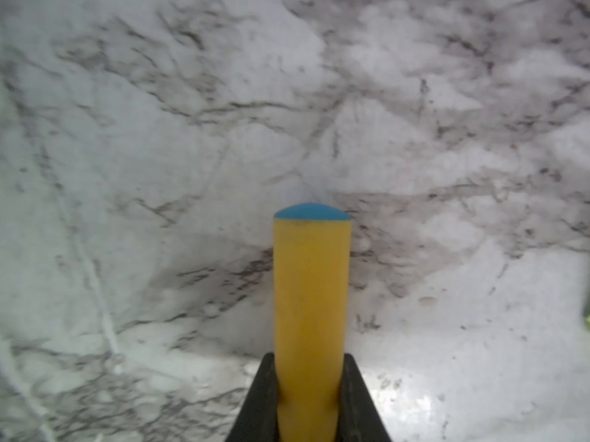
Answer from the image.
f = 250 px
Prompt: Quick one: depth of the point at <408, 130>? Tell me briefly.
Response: 8.5 cm.

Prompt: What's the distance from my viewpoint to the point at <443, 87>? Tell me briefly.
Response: Maybe 8.3 cm.

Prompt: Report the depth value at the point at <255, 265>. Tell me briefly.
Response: Maybe 9.4 cm.

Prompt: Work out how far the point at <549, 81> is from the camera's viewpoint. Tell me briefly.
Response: I'd say 8.1 cm.

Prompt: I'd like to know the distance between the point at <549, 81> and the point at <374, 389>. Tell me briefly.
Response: Straight line: 12.1 cm.

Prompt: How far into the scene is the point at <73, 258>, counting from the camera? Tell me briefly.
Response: Approximately 9.7 cm.

